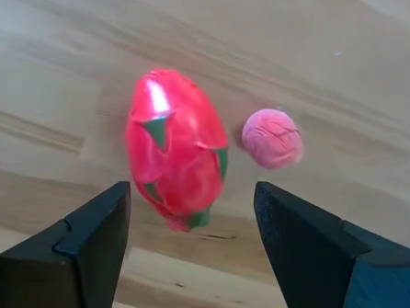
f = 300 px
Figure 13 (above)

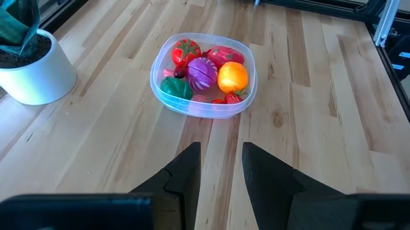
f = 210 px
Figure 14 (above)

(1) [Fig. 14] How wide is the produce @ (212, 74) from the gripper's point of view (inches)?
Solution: Maybe 1.9 inches.
